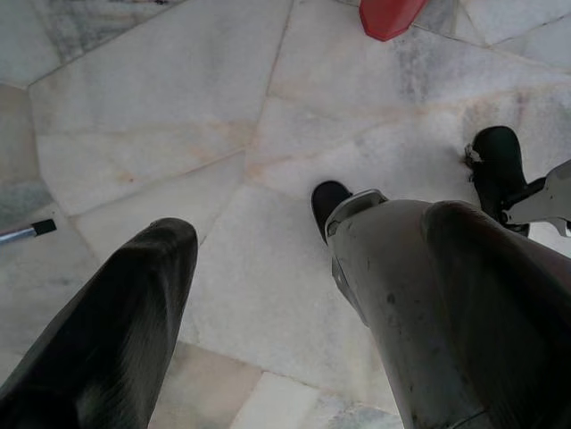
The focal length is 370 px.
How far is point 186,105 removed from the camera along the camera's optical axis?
58.8 cm

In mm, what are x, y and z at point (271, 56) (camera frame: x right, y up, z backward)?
(-29, 253, -574)

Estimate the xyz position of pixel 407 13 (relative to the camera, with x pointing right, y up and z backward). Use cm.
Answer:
(16.0, 27.7, -49.3)

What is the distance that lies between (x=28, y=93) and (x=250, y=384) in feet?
2.051

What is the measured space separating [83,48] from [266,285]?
1.613 ft

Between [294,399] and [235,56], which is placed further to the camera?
[294,399]

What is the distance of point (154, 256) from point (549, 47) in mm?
709

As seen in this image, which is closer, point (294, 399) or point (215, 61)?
point (215, 61)

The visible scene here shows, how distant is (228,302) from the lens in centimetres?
62.8

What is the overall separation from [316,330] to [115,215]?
397mm

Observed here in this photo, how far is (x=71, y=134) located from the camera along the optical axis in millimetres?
603

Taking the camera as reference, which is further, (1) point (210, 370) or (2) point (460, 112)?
(1) point (210, 370)

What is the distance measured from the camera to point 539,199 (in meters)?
0.455

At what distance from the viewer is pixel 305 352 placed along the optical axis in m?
0.633

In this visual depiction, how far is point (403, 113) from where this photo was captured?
58.4 centimetres

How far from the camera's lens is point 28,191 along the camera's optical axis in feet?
2.036

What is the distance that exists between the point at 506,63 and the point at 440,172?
195mm

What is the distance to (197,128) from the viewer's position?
0.593 metres

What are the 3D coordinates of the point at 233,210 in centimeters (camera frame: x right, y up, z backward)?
(-9.5, 0.9, -60.8)

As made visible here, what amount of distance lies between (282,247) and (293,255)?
2.4cm

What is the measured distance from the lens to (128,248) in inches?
2.86
